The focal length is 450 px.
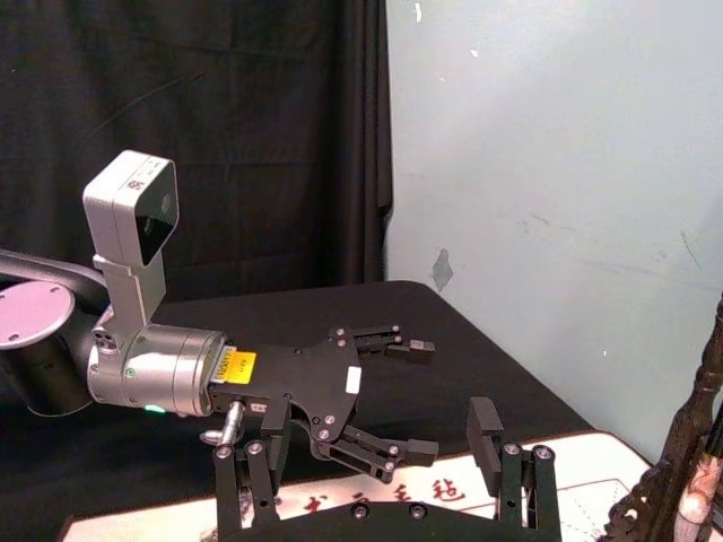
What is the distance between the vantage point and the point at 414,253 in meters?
0.87

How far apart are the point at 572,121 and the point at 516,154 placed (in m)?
0.09

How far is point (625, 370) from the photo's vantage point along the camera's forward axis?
1.387ft

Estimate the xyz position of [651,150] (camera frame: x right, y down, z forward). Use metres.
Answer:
(0.253, -0.105, 0.381)

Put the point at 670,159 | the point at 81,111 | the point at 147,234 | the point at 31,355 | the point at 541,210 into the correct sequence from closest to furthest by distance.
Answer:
the point at 147,234, the point at 31,355, the point at 670,159, the point at 541,210, the point at 81,111

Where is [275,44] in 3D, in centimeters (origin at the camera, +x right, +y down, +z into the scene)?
(-15.9, -43.2, 84.2)

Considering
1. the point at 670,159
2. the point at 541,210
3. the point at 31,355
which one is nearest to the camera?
the point at 31,355

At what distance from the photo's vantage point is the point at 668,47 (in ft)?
1.18

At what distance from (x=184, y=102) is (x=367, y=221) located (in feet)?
1.39

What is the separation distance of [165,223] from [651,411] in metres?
0.43

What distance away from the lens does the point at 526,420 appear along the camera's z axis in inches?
17.99

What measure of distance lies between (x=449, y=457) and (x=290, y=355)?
0.663 feet

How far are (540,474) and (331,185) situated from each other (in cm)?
88.9

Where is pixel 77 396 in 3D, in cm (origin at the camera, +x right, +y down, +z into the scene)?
(-19.1, 8.5, 30.0)

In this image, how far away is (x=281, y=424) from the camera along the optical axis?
14.7 centimetres

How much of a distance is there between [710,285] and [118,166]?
1.354 ft

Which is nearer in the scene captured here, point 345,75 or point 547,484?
point 547,484

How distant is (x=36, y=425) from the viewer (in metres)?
0.44

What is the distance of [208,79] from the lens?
809mm

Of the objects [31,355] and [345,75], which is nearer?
[31,355]

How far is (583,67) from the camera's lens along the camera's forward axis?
0.44m

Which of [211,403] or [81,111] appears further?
[81,111]

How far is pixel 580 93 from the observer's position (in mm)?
448
